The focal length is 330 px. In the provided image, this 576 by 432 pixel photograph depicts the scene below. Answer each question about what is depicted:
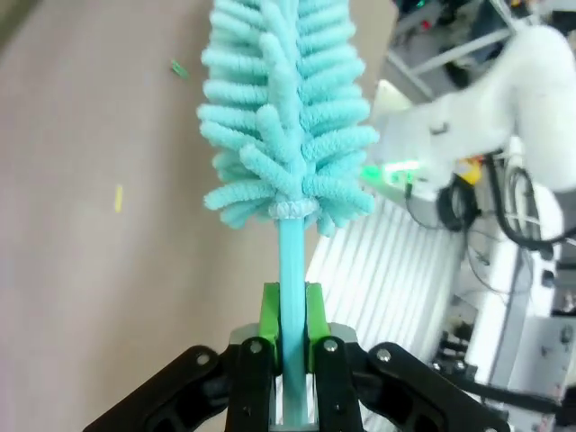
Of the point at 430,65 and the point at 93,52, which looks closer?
the point at 93,52

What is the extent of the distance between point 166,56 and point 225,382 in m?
0.330

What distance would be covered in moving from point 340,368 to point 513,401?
1.373 feet

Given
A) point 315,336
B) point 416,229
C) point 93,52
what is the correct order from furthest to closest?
point 416,229, point 93,52, point 315,336

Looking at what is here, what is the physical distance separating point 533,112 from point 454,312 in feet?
1.727

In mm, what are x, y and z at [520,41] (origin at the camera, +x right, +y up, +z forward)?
(335, 258, 331)

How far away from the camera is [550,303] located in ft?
2.784

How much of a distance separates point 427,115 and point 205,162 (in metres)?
0.382

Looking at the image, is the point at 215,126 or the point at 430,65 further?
the point at 430,65

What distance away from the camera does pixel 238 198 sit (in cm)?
12.1

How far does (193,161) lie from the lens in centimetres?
31.9

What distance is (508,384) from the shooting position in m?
0.707

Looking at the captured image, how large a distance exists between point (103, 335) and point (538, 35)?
0.647 m

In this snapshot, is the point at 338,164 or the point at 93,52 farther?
the point at 93,52

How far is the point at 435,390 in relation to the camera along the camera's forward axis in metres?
0.081

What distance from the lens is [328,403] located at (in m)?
0.078

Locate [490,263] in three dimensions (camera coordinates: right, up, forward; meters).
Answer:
(0.486, -0.101, 0.673)

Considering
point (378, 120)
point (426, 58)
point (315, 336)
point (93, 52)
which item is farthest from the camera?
point (426, 58)

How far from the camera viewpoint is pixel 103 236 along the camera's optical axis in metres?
0.276

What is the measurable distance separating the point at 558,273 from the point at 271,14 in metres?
1.299

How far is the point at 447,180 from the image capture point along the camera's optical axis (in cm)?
60.7

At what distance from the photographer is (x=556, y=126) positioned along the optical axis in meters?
0.302

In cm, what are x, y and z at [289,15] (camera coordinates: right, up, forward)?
(0.1, 8.5, 11.7)
